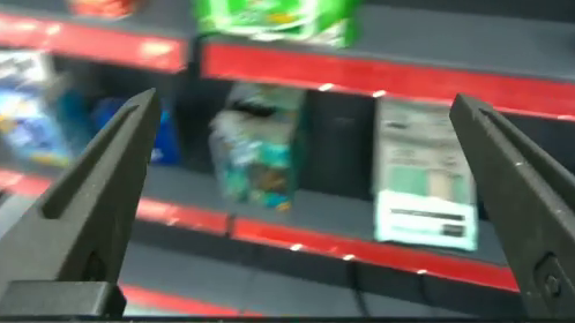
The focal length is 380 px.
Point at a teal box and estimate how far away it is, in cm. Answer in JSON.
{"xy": [35, 110], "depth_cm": 68.7}
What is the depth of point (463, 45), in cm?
46.2
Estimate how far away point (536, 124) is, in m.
0.799
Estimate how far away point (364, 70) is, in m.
0.444
